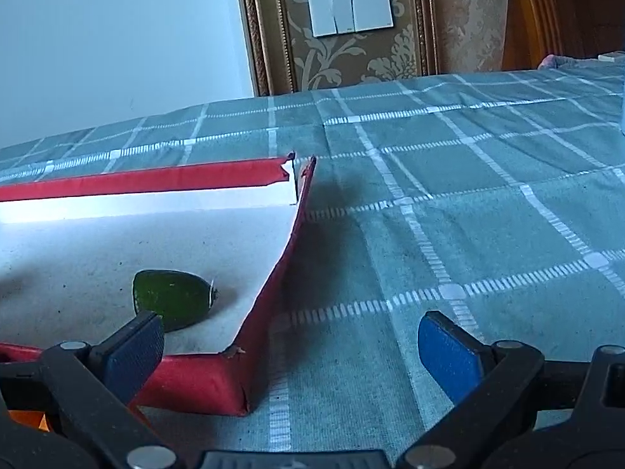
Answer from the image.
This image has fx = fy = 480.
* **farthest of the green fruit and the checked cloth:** The checked cloth.
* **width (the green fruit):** 4.0 cm.
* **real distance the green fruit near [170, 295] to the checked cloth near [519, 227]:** 21.1 cm.
